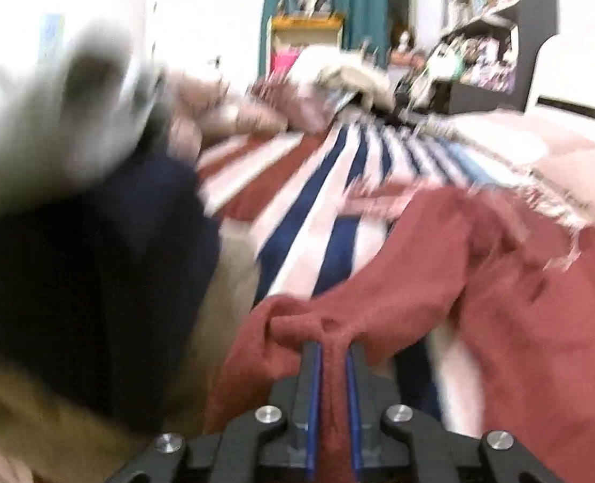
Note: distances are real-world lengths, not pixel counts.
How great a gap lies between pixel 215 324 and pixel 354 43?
307.6cm

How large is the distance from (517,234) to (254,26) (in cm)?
329.4

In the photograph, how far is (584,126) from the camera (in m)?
0.83

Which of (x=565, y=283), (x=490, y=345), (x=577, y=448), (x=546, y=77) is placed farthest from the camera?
(x=546, y=77)

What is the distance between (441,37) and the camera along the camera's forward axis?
2420 mm

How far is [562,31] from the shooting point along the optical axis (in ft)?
3.32

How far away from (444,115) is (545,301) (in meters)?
1.49

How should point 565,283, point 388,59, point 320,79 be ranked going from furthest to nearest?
point 388,59, point 320,79, point 565,283

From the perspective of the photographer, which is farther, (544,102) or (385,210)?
(544,102)

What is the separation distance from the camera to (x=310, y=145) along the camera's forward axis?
965 mm

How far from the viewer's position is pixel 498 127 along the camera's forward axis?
1.01m

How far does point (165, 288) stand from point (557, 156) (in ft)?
3.28

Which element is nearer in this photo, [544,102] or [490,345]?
[490,345]

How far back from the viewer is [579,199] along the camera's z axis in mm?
507

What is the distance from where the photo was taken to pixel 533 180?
2.325 ft

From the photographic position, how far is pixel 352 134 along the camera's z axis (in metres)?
1.17

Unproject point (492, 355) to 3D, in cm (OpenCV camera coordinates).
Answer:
(14.2, 8.3, 19.8)

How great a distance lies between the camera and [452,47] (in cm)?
204.1

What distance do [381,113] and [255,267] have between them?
1.96 meters

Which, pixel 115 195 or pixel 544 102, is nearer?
pixel 115 195

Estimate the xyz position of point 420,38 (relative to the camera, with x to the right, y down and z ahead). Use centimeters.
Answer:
(111.9, -200.5, 257.2)

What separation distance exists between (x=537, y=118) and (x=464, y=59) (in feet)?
4.04

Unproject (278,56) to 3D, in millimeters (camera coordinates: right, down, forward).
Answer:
(-216, -1681, 2630)
